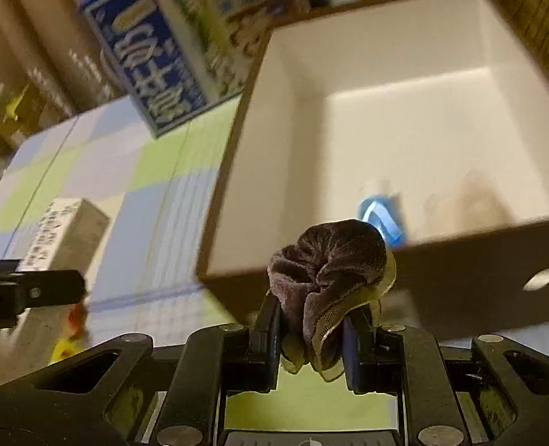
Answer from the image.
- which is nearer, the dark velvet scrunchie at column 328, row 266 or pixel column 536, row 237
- The dark velvet scrunchie at column 328, row 266.
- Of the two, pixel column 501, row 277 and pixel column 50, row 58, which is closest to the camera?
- Pixel column 501, row 277.
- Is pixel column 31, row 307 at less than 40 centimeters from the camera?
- Yes.
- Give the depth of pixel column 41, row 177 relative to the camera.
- 69.1 centimeters.
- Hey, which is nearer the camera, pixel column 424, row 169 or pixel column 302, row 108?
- Pixel column 424, row 169.
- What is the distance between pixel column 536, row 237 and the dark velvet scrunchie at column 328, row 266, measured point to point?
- 13.8 centimeters.
